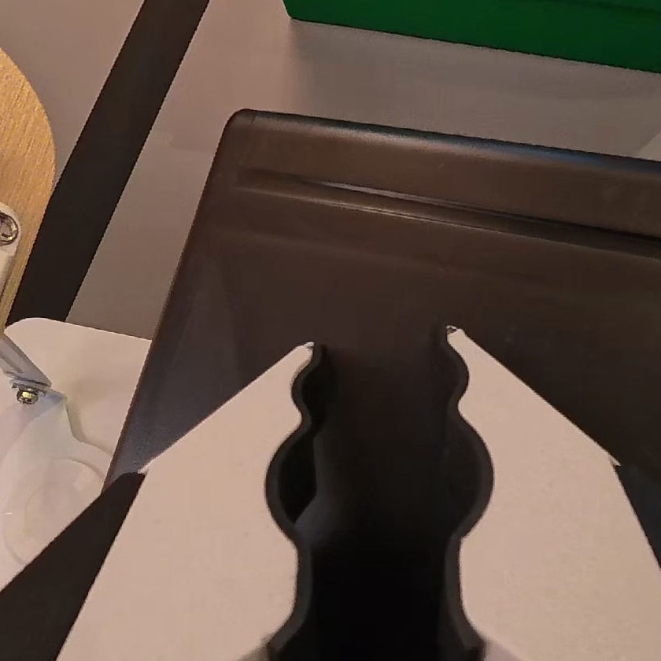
Relative to the camera, pixel (430,247) sits at a depth of 16.2 centimetres.
Looking at pixel (207,393) and pixel (145,107), the camera sits closer to pixel (207,393).
Given pixel (492,61) and pixel (621,624), the farther one from the lens is pixel (492,61).
Of pixel (543,509) and pixel (167,191), the shallower in depth is pixel (543,509).
The straight-line distance between pixel (145,107) and pixel (207,393) is 36.8 centimetres.
From pixel (543,509) to pixel (430,247) it is 9.1 centimetres.
